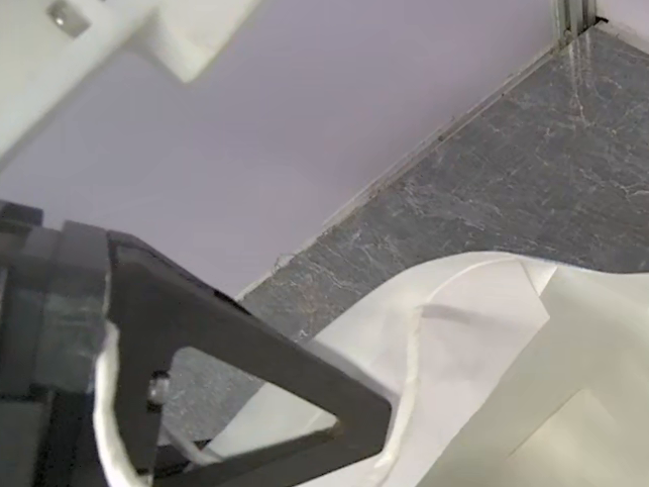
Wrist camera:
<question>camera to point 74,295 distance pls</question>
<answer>approx. 130 millimeters</answer>
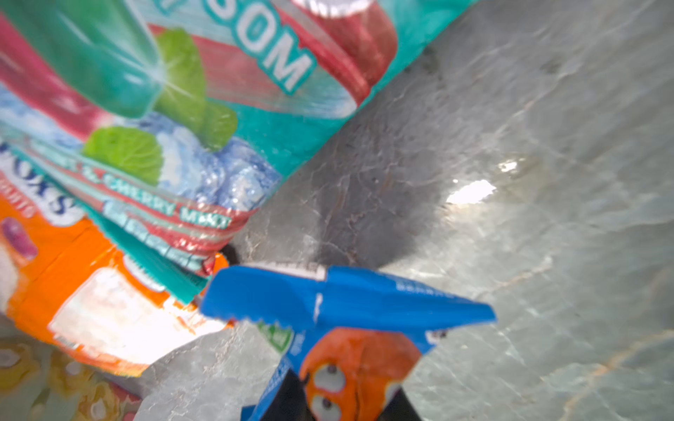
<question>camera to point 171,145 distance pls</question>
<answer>approx. 71 millimeters</answer>
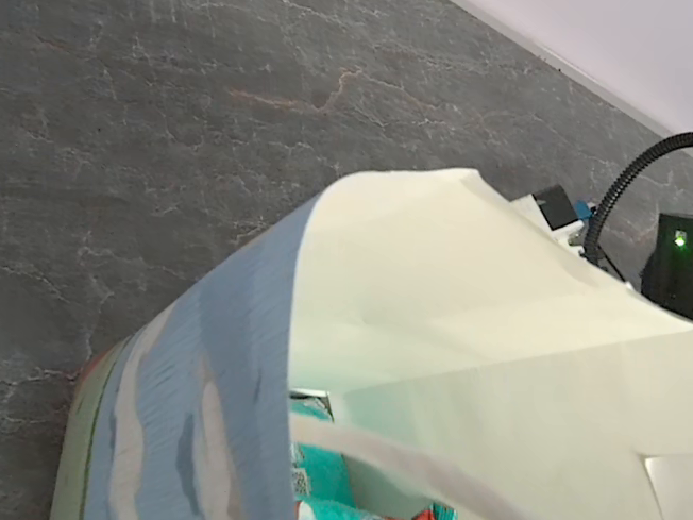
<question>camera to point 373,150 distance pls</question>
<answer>approx. 525 millimeters</answer>
